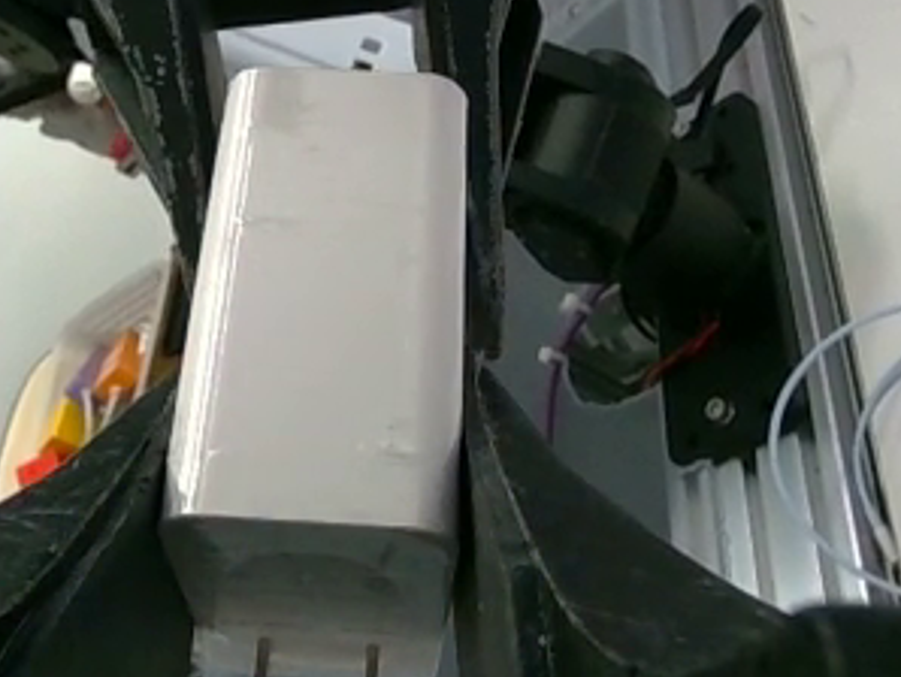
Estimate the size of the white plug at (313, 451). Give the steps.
Actual size ~ 6.9 cm
Edge pixels: (302, 674), (334, 74)
Size in pixels = sqrt((334 - 302)**2 + (674 - 74)**2) = 601 px
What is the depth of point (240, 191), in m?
0.13
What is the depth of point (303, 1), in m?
0.20
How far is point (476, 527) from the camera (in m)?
0.11
